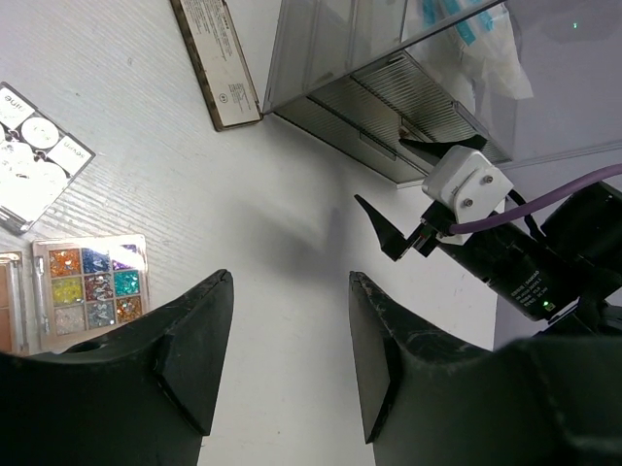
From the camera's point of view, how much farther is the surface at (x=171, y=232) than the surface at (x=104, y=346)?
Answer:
In this image, the surface at (x=171, y=232) is behind the surface at (x=104, y=346) by roughly 0.234m.
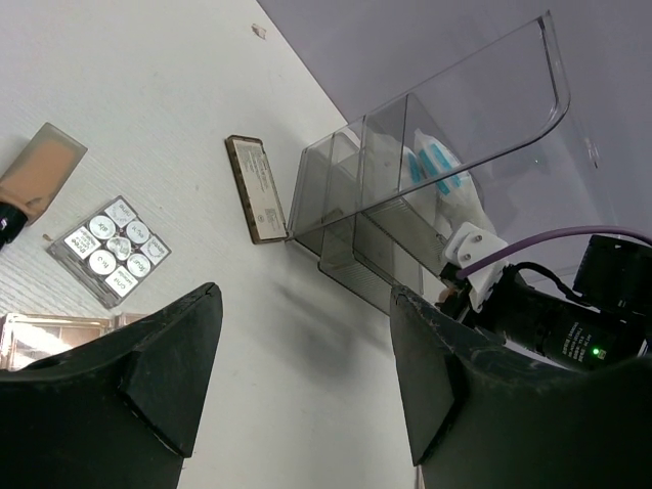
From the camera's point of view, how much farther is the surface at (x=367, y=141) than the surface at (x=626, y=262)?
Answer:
In this image, the surface at (x=367, y=141) is behind the surface at (x=626, y=262) by roughly 0.177m.
